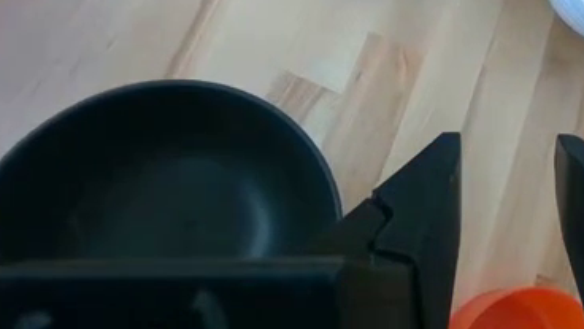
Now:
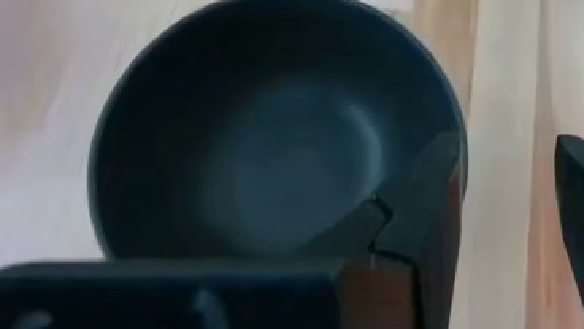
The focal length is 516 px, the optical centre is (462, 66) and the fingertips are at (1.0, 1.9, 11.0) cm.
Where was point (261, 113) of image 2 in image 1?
[160, 179]
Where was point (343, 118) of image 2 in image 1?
[239, 199]
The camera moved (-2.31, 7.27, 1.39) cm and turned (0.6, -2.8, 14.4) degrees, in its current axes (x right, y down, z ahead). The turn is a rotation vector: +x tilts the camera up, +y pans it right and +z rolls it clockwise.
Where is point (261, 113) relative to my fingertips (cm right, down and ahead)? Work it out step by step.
Match in image 1: (160, 179)
Lens distortion: small
Corrected for the turn = (160, 179) rotated by (-0.6, 2.8, -14.4) degrees = (229, 249)
Disparity in y = 249 - 113 = 136 px
Pixels from centre = 249 - 66 = 183 px
Depth = (focal length * move down - pixels from centre * move ahead) / disparity = (516 * 7.27 - 183 * 1.39) / 136 = (3751.32 - 254.37) / 136 = 3496.95 / 136 = 25.7 cm
Right of the camera = (x - centre x) * depth / focal length = (261 - 462) * 25.7 / 516 = -10.0 cm
Down from the camera = (y - centre y) * depth / focal length = (113 - 66) * 25.7 / 516 = 2.3 cm
From the fingertips = (right, down, depth) - fingertips = (-10.0, 2.3, 25.7) - (1.0, 1.9, 11.0) = (-11.0, 0.4, 14.7) cm
Between the fingers? no
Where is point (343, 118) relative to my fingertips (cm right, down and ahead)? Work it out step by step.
Match in image 1: (239, 199)
Lens distortion: small
Corrected for the turn = (239, 199) rotated by (-0.6, 2.8, -14.4) degrees = (307, 250)
Disparity in y = 250 - 118 = 132 px
Pixels from centre = 250 - 66 = 184 px
Depth = (focal length * move down - pixels from centre * move ahead) / disparity = (516 * 7.27 - 184 * 1.39) / 132 = (3751.32 - 255.76) / 132 = 3495.56 / 132 = 26.5 cm
Right of the camera = (x - centre x) * depth / focal length = (343 - 462) * 26.5 / 516 = -6.1 cm
Down from the camera = (y - centre y) * depth / focal length = (118 - 66) * 26.5 / 516 = 2.7 cm
From the fingertips = (right, down, depth) - fingertips = (-6.1, 2.7, 26.5) - (1.0, 1.9, 11.0) = (-7.1, 0.8, 15.5) cm
Between the fingers? no
